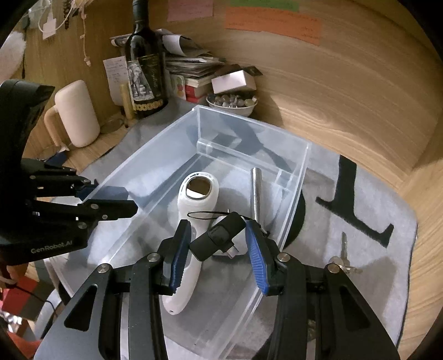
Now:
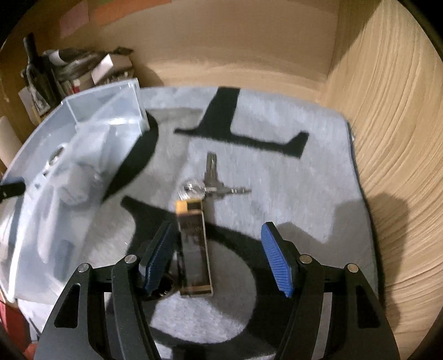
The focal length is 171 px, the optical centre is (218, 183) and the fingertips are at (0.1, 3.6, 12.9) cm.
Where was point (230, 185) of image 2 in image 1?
[353, 265]
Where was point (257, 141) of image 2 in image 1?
[368, 228]
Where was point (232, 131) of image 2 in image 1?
[355, 213]
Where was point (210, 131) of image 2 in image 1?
[341, 208]
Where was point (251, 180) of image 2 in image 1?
[363, 263]
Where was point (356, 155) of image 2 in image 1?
[413, 251]
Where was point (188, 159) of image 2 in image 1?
[329, 235]
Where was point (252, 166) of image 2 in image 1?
[364, 251]
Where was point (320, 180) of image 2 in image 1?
[392, 267]
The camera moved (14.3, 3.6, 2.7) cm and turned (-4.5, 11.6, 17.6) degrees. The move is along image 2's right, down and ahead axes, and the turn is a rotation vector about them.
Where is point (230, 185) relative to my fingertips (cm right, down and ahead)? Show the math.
Match in image 1: (353, 265)
Lens distortion: too large to triangulate
Estimated depth ~ 15.4 cm
Right of the camera = (x - centre x) * depth / focal length = (230 - 218) * 15.4 / 171 = 1.1 cm
Down from the camera = (y - centre y) * depth / focal length = (185 - 183) * 15.4 / 171 = 0.2 cm
From the fingertips = (right, down, depth) - fingertips = (1.1, 0.2, 15.4) - (0.1, 3.6, 12.9) = (1.0, -3.4, 2.5) cm
Between the fingers? no
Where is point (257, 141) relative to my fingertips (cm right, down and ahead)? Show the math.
Match in image 1: (368, 228)
Lens distortion: too large to triangulate
Estimated depth ~ 18.7 cm
Right of the camera ~ 4.4 cm
Down from the camera ~ -4.8 cm
From the fingertips = (right, down, depth) - fingertips = (4.4, -4.8, 18.7) - (0.1, 3.6, 12.9) = (4.3, -8.4, 5.8) cm
Between the fingers? no
